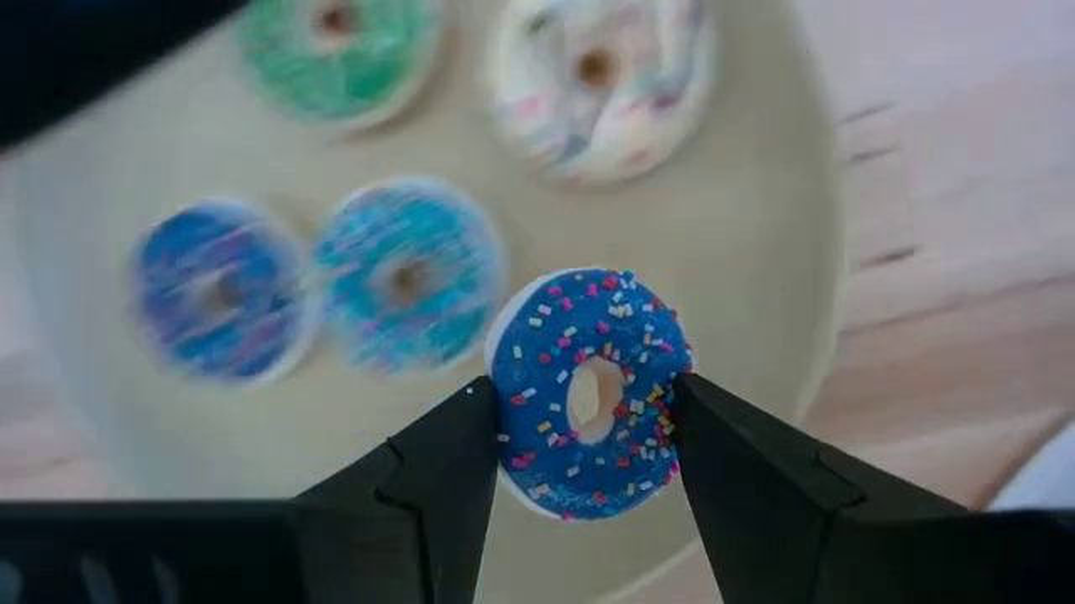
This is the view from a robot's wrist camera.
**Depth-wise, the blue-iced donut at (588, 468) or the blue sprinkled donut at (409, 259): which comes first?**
blue-iced donut

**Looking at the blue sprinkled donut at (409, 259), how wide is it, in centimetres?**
4

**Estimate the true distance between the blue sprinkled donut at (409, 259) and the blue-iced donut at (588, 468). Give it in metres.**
0.07

